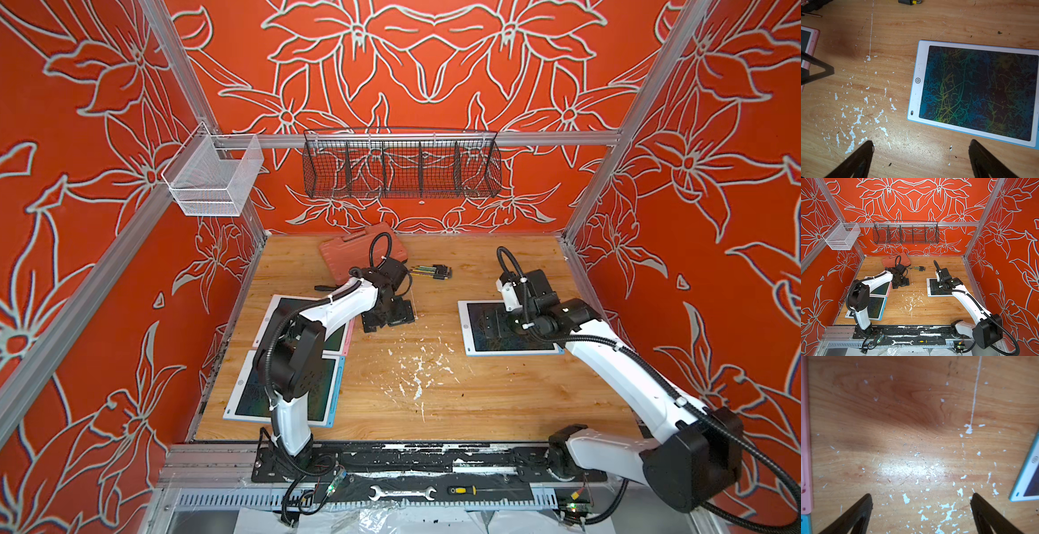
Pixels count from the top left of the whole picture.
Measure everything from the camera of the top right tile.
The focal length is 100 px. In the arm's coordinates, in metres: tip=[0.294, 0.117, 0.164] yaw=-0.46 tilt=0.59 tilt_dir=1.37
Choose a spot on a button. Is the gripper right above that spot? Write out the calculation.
Button: pixel (917, 80)
Spot straight below the gripper: (932, 118)
Offset right in the image ≈ -0.036 m
Offset up in the image ≈ 0.085 m
Image right, in the arm's axes = (cos(yaw), sin(yaw)) = (cos(-0.46), sin(-0.46)) = (0.896, -0.444)
Image up, in the arm's axes = (-sin(yaw), cos(yaw)) = (0.444, 0.896)
Move = offset right * image right + offset up * image up = -0.036 * (0.896, -0.444) + 0.085 * (0.444, 0.896) = (0.005, 0.092) m
Target = tip + move = (0.294, 0.117) + (0.005, 0.092) = (0.299, 0.209) m
Distance to move = sqrt(0.005^2 + 0.092^2) = 0.092 m
Lined up (within 0.02 m)? 0.092 >= 0.02, so no
